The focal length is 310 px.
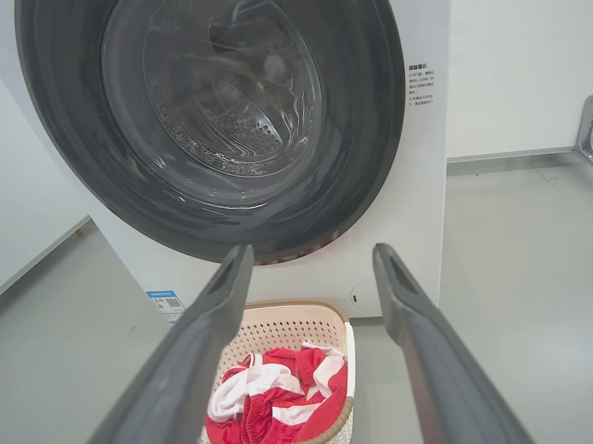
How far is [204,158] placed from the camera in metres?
0.53

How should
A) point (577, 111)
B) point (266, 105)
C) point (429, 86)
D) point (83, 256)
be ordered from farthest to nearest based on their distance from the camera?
point (83, 256)
point (577, 111)
point (266, 105)
point (429, 86)

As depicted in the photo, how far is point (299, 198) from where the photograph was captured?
1.569 ft

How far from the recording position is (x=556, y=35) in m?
0.80

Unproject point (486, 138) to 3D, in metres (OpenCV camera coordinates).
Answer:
(0.640, -0.285, 0.984)

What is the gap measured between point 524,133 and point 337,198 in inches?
34.64

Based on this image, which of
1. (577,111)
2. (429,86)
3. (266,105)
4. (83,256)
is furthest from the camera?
(83,256)

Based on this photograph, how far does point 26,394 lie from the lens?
733 mm

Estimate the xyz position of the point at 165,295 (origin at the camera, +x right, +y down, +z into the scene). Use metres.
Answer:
(-0.284, 0.159, 0.668)

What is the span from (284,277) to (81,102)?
412 millimetres

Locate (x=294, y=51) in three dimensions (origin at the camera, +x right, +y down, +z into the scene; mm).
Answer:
(-1, -216, 400)

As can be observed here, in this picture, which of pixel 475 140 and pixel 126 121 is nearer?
pixel 126 121

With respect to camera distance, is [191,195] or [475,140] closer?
[191,195]

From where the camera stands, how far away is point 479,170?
111.5 centimetres

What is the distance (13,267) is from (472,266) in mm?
1399

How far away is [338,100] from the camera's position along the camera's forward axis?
15.77 inches

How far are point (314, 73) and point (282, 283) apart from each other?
36.9cm

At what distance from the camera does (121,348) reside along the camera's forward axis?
2.592ft

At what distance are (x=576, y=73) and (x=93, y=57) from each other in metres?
1.19

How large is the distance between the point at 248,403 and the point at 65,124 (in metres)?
0.50

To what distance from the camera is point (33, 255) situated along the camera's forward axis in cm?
109.9

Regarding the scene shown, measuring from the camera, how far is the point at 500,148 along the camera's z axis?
38.73 inches
